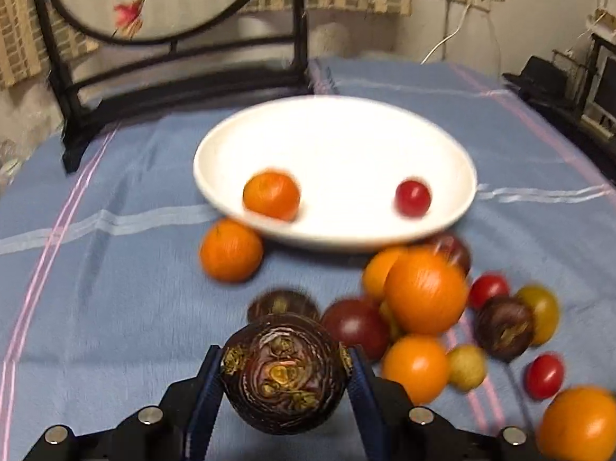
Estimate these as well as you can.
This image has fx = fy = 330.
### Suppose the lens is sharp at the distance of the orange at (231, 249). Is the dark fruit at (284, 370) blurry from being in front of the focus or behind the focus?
in front of the focus

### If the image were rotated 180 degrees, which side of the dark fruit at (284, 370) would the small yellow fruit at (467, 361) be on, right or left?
left

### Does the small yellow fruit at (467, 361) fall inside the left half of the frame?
no

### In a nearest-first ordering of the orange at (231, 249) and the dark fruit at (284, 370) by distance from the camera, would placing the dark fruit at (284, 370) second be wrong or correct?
wrong

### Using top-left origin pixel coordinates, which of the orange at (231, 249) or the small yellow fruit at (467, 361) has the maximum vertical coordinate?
the small yellow fruit

